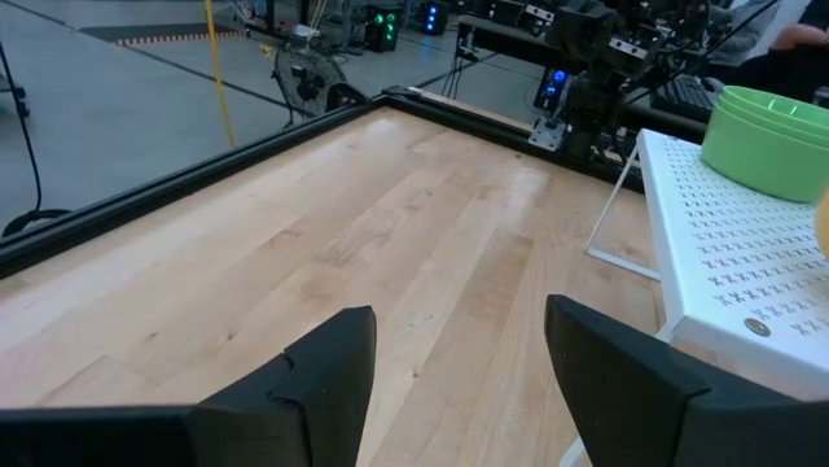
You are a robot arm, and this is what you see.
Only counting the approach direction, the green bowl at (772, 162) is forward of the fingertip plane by 9.3 inches.
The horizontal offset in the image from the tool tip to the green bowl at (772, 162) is 10.7 inches to the right.
